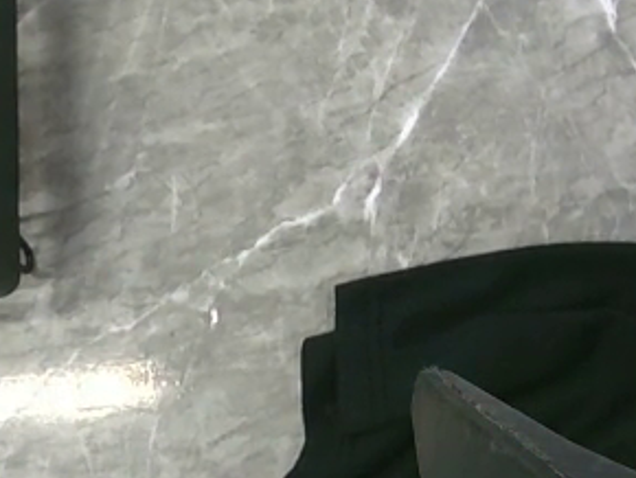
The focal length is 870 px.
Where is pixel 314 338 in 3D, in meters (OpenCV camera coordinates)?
(-0.002, 0.046, 0.394)

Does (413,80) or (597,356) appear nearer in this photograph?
(597,356)

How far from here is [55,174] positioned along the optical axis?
43.0 centimetres

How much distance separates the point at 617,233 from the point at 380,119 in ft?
0.388

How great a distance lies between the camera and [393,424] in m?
0.359

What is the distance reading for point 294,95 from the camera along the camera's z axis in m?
0.431

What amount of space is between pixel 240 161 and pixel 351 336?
10.5 centimetres

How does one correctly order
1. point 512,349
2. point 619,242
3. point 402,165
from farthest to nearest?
point 402,165
point 619,242
point 512,349

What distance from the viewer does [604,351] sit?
1.213 feet

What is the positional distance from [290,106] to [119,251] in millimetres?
110

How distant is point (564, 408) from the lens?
14.50 inches

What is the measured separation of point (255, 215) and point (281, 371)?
0.076m

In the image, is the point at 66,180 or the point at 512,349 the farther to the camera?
the point at 66,180

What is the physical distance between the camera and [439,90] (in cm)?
42.6

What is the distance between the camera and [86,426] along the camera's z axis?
15.64 inches

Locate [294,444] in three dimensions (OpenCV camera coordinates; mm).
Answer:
(-11, 93, 390)

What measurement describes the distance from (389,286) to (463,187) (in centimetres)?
6.0

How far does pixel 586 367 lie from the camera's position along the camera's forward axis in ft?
1.214

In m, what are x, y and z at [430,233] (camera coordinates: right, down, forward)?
(0.051, -0.002, 0.409)

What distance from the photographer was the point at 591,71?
1.390 ft

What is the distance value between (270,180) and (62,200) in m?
0.106

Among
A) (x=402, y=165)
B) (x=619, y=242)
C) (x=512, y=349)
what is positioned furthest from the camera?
(x=402, y=165)

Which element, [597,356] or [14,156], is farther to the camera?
[14,156]
